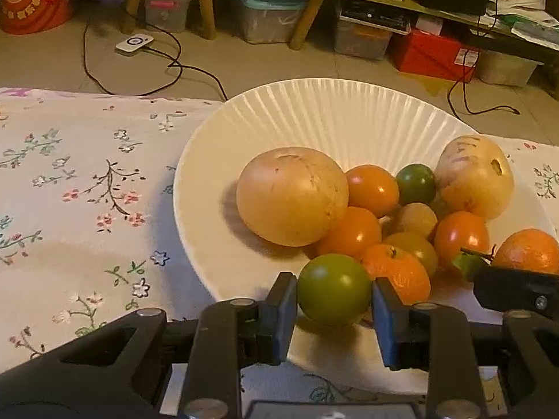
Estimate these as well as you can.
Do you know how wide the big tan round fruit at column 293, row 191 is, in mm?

50mm.

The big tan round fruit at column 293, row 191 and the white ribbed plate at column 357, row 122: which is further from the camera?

The white ribbed plate.

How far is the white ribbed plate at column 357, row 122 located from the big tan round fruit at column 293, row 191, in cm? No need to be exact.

11cm.

